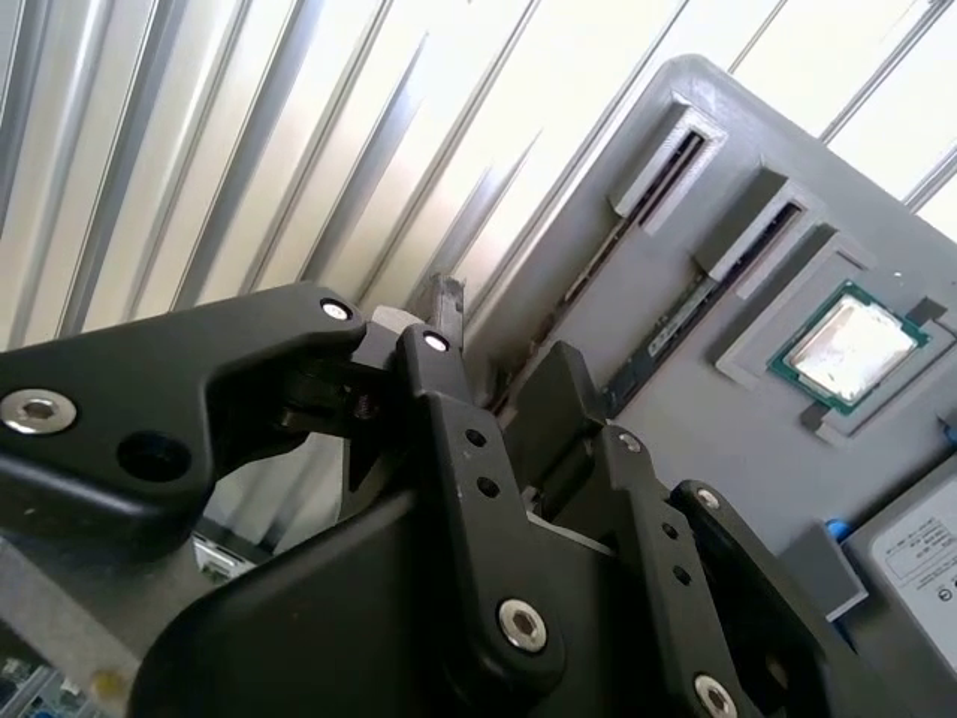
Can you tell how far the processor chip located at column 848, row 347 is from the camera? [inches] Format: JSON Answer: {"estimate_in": 7.7}
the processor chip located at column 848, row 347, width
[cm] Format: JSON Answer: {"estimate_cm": 3.5}
